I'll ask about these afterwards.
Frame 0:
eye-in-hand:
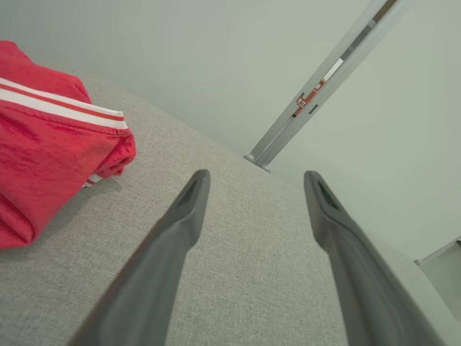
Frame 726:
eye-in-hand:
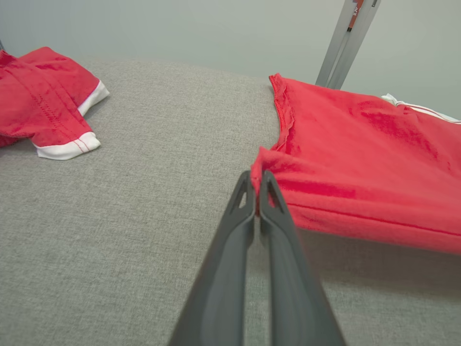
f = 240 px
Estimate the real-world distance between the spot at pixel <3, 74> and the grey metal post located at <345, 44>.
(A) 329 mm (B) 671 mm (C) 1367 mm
B
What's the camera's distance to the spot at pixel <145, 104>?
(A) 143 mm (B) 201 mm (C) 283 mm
C
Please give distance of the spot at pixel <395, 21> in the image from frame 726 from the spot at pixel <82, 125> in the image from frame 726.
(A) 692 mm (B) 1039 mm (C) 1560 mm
A
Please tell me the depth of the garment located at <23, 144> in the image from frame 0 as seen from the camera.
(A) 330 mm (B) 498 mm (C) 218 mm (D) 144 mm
D
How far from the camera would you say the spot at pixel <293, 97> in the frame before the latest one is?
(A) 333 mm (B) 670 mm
B
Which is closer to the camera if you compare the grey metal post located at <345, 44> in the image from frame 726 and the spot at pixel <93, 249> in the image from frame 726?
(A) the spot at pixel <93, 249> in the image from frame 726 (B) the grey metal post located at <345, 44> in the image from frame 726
A
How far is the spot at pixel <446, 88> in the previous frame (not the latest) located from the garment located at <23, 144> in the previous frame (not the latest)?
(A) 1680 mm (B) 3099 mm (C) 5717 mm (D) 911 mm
D
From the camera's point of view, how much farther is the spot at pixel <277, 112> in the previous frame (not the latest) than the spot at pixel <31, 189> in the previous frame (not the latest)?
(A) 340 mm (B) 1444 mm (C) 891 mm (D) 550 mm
D
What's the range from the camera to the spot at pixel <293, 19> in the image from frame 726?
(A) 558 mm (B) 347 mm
A
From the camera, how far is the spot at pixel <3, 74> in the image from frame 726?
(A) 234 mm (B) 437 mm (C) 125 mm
A
